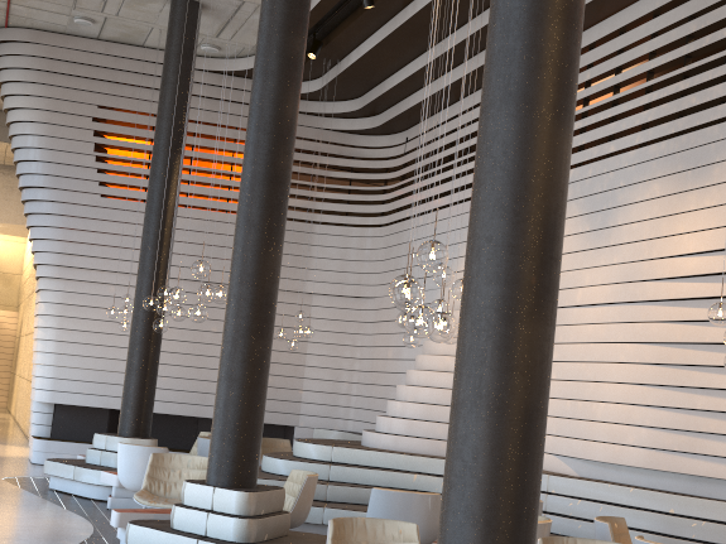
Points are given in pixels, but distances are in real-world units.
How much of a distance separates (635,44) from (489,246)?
23.1 ft

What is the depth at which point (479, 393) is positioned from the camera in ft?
13.5

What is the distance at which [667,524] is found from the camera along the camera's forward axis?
29.7 feet

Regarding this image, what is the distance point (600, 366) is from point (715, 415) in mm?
1443

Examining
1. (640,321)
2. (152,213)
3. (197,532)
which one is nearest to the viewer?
(197,532)

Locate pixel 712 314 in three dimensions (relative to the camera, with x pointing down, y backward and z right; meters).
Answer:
(0.29, -7.34, 2.36)

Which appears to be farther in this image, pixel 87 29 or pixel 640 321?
pixel 87 29

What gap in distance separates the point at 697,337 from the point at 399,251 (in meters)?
7.07

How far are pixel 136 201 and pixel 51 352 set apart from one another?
8.79 feet

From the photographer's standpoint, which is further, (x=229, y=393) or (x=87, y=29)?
(x=87, y=29)

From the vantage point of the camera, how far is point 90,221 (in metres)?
16.5

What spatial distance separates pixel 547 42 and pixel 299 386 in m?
12.7

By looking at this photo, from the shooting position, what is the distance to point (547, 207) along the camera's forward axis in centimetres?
417

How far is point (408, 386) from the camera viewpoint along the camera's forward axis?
12.1 meters

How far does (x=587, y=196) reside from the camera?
35.3 feet

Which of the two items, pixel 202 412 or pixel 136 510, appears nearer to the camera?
pixel 136 510

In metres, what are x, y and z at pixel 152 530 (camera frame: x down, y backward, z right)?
(1.91, -8.29, -1.54)

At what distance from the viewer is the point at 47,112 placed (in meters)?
16.4

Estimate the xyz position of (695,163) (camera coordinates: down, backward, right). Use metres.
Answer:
(-0.90, -9.03, 2.74)

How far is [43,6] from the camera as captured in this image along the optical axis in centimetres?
1527

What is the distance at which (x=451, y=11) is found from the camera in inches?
488

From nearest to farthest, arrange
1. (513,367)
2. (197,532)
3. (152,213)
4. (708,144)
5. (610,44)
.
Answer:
(513,367) < (197,532) < (708,144) < (610,44) < (152,213)

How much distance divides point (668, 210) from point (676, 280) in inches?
24.7
